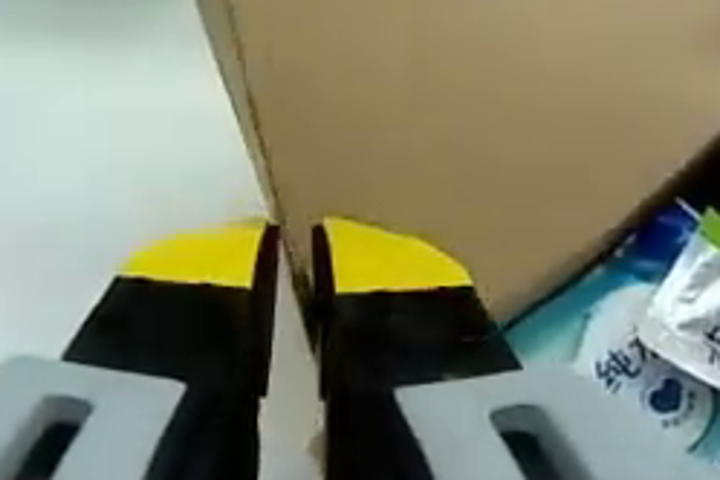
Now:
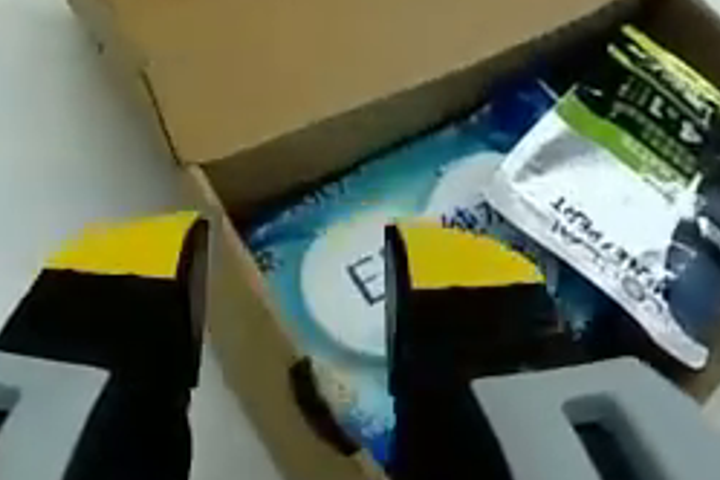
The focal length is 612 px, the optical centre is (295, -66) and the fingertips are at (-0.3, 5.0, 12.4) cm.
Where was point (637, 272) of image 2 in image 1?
out of view
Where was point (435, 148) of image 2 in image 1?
[584, 290]
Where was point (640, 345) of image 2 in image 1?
out of view
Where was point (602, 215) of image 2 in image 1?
out of view
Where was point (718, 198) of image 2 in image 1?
out of view
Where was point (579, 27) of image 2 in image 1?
[714, 137]
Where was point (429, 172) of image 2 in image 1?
[578, 315]
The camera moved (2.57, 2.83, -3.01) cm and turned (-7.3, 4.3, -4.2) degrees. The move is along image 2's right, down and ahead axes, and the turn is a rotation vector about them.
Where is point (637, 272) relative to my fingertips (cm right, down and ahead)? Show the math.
In image 1: out of view, so can't triangulate
Depth: about 17.5 cm
Right of the camera: about 12.7 cm
Down from the camera: about 12.5 cm
Offset = (right, down, depth) - fingertips = (12.7, 12.5, 17.5) - (-0.3, 5.0, 12.4) = (13.0, 7.5, 5.1) cm
Between the fingers? no
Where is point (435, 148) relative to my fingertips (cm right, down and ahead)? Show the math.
In image 1: (584, 290)
Lens distortion: too large to triangulate
Depth: about 23.1 cm
Right of the camera: about 5.6 cm
Down from the camera: about 8.6 cm
Offset = (right, down, depth) - fingertips = (5.6, 8.6, 23.1) - (-0.3, 5.0, 12.4) = (5.9, 3.6, 10.7) cm
Between the fingers? no
